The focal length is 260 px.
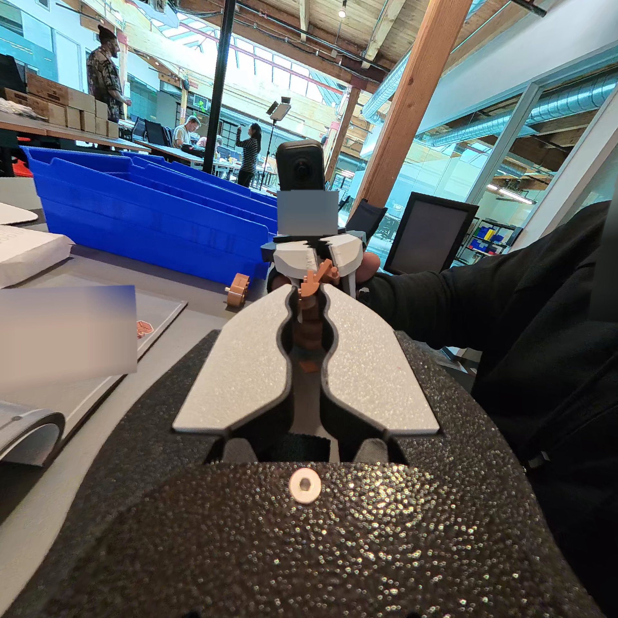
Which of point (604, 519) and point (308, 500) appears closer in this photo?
point (308, 500)

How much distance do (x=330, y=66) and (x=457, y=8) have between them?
185.03 inches

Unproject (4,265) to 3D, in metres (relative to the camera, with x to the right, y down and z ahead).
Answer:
(-0.265, -0.038, 0.225)

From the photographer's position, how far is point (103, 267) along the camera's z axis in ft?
1.044

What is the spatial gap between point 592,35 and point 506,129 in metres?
0.701

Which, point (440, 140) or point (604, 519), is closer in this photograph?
point (604, 519)

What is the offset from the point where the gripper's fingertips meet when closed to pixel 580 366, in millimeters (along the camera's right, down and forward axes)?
(239, 61, 84)

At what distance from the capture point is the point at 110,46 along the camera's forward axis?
2.756 meters

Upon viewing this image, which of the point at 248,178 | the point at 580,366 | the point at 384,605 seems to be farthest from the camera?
the point at 248,178

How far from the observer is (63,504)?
125 millimetres

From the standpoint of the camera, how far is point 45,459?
13.4cm

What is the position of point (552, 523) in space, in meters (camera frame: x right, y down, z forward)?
(0.189, 0.166, 0.201)

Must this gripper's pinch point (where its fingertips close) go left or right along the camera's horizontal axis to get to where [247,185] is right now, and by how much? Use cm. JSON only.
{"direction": "left", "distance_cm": 75.4}

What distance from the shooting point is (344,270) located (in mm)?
152

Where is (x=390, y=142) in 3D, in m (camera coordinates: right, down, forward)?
(0.492, -1.010, 1.569)

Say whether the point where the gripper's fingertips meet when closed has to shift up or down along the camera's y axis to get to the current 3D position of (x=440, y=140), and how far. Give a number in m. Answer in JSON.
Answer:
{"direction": "up", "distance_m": 2.915}

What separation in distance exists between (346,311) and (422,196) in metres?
1.016

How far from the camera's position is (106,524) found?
0.154ft

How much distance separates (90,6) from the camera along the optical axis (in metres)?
4.684

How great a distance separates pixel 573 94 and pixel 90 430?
12.793 feet

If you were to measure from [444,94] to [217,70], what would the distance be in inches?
165.44

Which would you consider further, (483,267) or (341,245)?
(483,267)

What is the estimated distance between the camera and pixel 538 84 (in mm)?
2336

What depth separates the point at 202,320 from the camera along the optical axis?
0.289 metres

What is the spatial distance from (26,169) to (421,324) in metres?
3.569

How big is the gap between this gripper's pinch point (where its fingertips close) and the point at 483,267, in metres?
0.363

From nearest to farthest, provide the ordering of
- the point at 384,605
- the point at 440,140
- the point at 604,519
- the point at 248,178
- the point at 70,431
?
the point at 384,605
the point at 70,431
the point at 604,519
the point at 248,178
the point at 440,140
